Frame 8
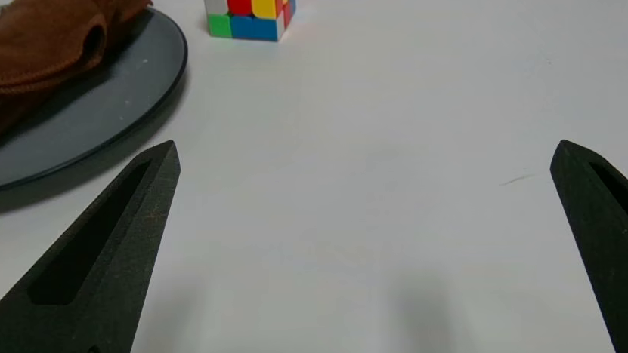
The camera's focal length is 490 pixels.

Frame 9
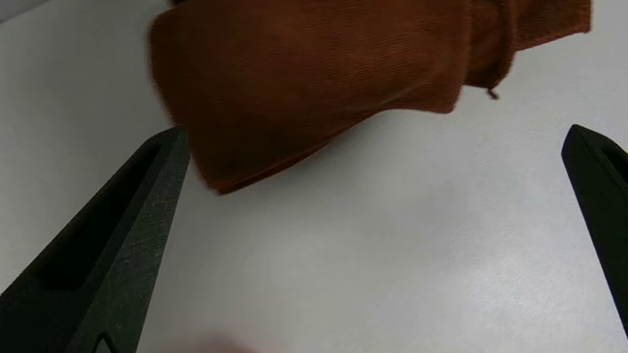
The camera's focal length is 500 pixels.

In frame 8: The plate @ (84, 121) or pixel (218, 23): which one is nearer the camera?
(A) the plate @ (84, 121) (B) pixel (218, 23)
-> A
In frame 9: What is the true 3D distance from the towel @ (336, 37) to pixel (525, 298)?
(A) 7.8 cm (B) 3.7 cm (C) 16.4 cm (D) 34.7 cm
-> C
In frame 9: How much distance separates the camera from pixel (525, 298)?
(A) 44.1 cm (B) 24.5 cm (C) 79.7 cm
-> B
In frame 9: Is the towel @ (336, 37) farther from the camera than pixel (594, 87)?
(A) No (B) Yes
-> A
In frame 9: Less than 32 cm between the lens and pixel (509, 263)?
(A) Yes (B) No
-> A
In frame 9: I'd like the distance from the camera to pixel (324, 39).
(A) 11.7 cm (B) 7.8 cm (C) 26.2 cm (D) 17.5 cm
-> D
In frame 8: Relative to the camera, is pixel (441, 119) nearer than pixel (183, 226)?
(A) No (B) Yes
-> A
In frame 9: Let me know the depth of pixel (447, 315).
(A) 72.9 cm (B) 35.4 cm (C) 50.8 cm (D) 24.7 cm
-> D
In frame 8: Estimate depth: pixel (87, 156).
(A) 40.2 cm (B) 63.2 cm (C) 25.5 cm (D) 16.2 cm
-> C
